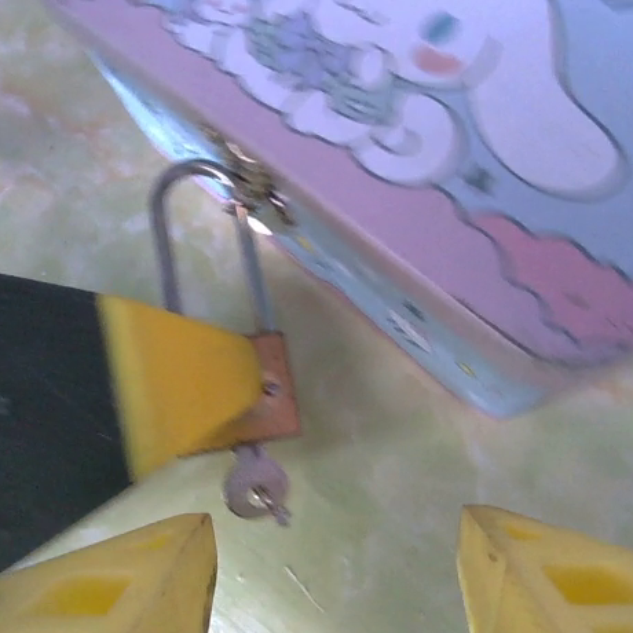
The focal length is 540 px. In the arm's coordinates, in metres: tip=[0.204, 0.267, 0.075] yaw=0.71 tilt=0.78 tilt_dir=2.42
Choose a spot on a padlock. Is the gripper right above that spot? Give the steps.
Padlock: at (275, 394)
Where the gripper would land: (367, 527)
Offset right in the image ≈ -0.018 m
Offset up in the image ≈ 0.031 m
Image right, in the arm's axes = (cos(yaw), sin(yaw)) = (cos(0.71), sin(0.71)) = (0.758, 0.652)
Image up, in the arm's axes = (-sin(yaw), cos(yaw)) = (-0.652, 0.758)
Move = offset right × image right + offset up × image up = -0.018 × (0.758, 0.652) + 0.031 × (-0.652, 0.758) = (-0.034, 0.012) m
Goal = tip + move = (0.204, 0.267) + (-0.034, 0.012) = (0.170, 0.279) m
Length of the move = √((-0.034)² + 0.012²) = 0.036 m
Lined up (within 0.02 m)? 0.036 ≥ 0.02, so no
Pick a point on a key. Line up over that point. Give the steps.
Key: at (255, 486)
Where the gripper would land: (367, 527)
Offset right in the image ≈ -0.026 m
Offset up in the image ≈ 0.010 m
Image right, in the arm's axes = (cos(yaw), sin(yaw)) = (cos(0.71), sin(0.71)) = (0.758, 0.652)
Image up, in the arm's axes = (-sin(yaw), cos(yaw)) = (-0.652, 0.758)
Move = offset right × image right + offset up × image up = -0.026 × (0.758, 0.652) + 0.010 × (-0.652, 0.758) = (-0.026, -0.009) m
Goal = tip + move = (0.204, 0.267) + (-0.026, -0.009) = (0.178, 0.258) m
Length of the move = √((-0.026)² + (-0.009)²) = 0.028 m
Already lined up (within 0.02 m)? 0.028 ≥ 0.02, so no
